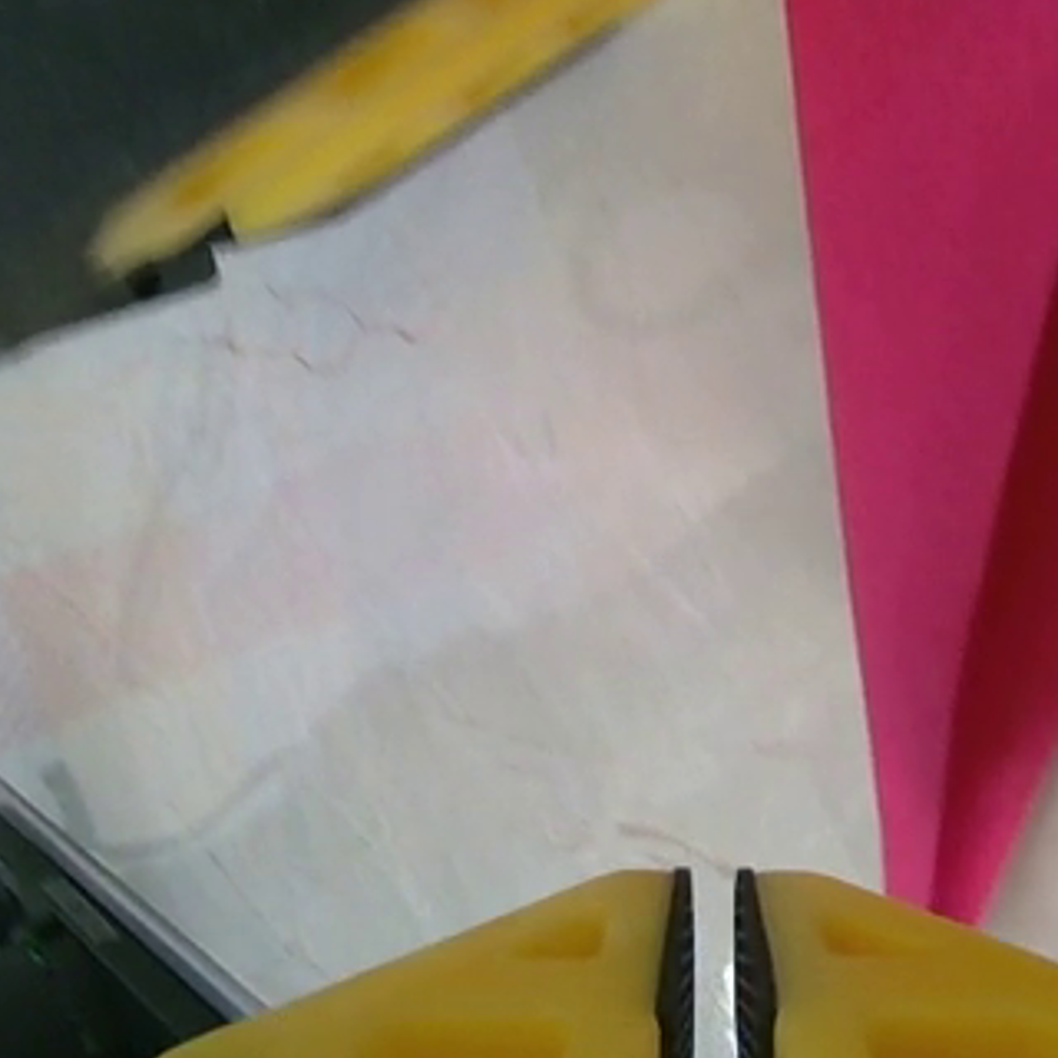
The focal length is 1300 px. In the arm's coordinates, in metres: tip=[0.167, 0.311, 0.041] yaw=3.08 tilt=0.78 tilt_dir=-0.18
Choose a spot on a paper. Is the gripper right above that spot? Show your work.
Paper: at (1026, 365)
Spot straight below the gripper: (958, 754)
Gap right in the picture ≈ 0.003 m
Gap up in the picture ≈ 0.036 m
Picture right, in the arm's axes = (cos(yaw), sin(yaw)) = (cos(3.08), sin(3.08)) = (-0.998, 0.062)
Picture up, in the arm's axes = (-sin(yaw), cos(yaw)) = (-0.062, -0.998)
Move = gap right · picture right + gap up · picture up = 0.003 · (-0.998, 0.062) + 0.036 · (-0.062, -0.998) = (-0.005, -0.036) m
Target = tip + move = (0.167, 0.311) + (-0.005, -0.036) = (0.162, 0.275) m
Length of the move = √((-0.005)² + (-0.036)²) = 0.036 m
Lined up (within 0.02 m)? 0.036 ≥ 0.02, so no
